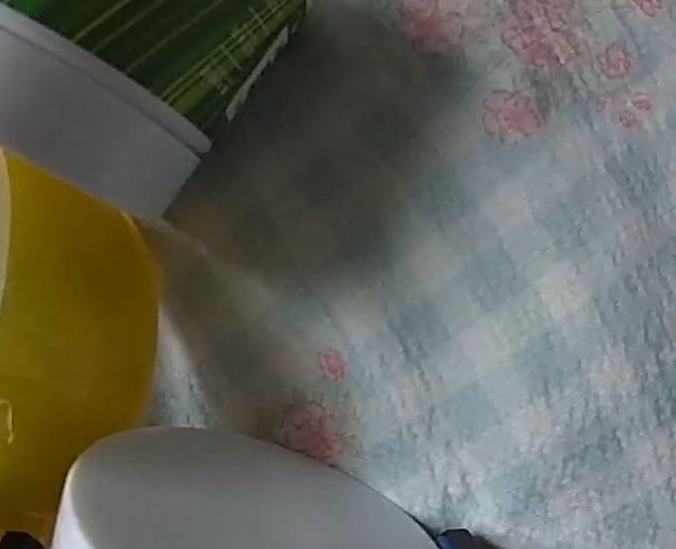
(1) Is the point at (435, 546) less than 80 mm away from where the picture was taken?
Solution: No
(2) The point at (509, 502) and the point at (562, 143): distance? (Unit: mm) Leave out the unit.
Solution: 78
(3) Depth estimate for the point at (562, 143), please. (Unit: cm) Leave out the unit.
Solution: 12.6
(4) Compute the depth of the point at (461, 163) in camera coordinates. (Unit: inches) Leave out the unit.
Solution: 5.2
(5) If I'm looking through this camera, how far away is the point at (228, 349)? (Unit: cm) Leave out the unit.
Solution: 13.9
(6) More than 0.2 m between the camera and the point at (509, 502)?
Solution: No
